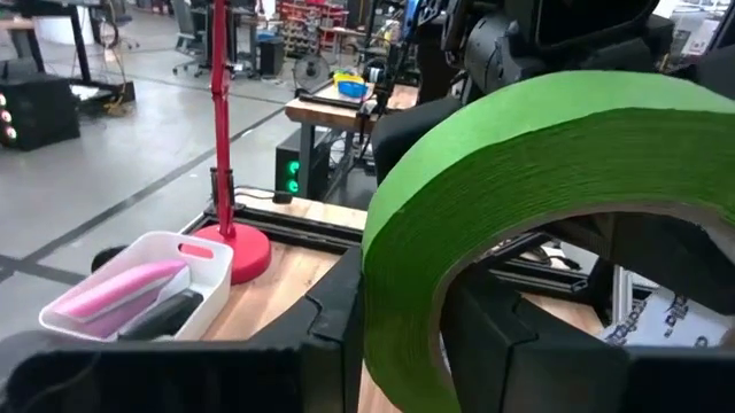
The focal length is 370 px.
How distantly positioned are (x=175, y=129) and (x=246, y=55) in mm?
2108

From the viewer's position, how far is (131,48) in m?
4.996

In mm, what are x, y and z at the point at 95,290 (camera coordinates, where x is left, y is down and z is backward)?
(320, 94, -429)

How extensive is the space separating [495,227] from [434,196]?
0.052ft

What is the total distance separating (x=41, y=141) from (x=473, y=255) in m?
3.766

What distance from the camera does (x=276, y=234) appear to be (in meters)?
0.713

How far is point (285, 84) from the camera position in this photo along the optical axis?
17.018ft

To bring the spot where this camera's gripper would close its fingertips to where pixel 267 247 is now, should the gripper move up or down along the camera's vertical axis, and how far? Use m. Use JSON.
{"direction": "down", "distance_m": 0.046}

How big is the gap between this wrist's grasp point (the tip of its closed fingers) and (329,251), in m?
0.608

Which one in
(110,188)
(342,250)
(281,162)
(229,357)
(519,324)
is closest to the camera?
(229,357)

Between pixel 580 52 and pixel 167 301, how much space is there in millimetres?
522

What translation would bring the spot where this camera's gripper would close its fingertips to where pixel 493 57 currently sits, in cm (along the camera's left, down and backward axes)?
(-6.1, -10.7, -10.4)

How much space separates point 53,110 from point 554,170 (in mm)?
3815

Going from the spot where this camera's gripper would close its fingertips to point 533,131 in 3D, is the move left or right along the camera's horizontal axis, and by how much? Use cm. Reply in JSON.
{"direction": "right", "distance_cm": 2.3}

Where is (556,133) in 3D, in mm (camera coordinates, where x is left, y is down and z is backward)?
(-37, -15, -74)

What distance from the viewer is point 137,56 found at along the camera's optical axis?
5.001m

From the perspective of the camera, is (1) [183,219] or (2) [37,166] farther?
(2) [37,166]

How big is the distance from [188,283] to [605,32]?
0.581 meters

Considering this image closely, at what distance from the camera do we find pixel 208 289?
22.29 inches

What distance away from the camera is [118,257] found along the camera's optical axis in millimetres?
485

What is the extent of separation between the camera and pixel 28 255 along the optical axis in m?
1.775

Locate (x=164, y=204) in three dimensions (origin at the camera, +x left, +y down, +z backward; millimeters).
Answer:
(1318, -34, -2370)

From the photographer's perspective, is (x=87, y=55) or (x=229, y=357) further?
(x=87, y=55)

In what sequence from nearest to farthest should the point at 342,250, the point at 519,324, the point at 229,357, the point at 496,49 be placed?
the point at 229,357, the point at 519,324, the point at 496,49, the point at 342,250

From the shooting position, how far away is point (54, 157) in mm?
2714

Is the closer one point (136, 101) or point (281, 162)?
point (281, 162)

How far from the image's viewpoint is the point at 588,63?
6.09 inches
